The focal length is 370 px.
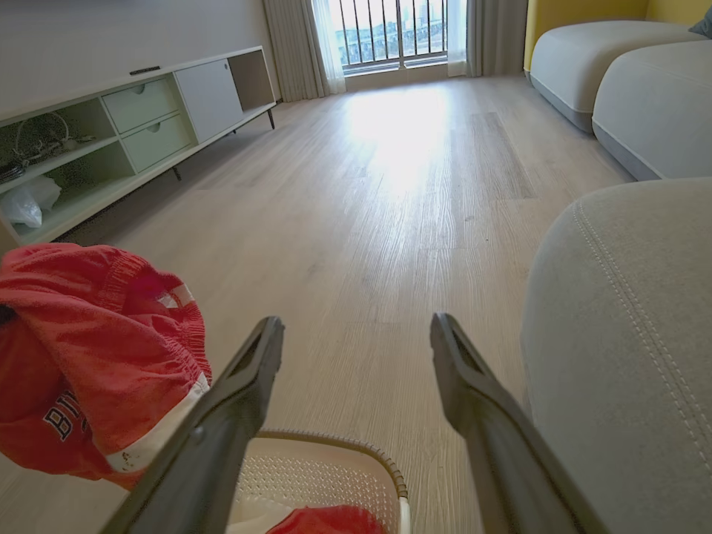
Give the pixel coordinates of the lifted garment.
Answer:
(79,348)

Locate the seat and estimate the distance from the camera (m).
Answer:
[681,311], 0.251 m

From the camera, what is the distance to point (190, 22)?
7.137 ft

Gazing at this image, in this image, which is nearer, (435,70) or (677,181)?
(677,181)

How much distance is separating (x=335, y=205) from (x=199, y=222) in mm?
541

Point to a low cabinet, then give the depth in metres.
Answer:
(87, 142), 1.311 metres

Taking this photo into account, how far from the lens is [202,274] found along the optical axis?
1087 mm

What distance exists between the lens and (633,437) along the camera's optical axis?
23.6cm

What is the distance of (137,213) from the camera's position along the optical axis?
162.2 cm

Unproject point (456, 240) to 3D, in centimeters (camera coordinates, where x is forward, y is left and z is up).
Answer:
(102.3, -27.8, 7.3)

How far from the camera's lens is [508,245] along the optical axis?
96.1 centimetres

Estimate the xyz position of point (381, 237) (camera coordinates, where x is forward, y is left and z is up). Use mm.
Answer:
(1094, -76, 86)

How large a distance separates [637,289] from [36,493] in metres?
0.887

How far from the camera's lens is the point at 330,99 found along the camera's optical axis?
319.5cm

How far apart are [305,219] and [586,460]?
1.105 metres

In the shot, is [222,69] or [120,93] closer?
[120,93]

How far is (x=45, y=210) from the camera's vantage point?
121.5 cm

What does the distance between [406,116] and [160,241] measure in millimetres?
1622

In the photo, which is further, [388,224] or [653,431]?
[388,224]

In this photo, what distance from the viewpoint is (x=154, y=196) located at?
1786mm
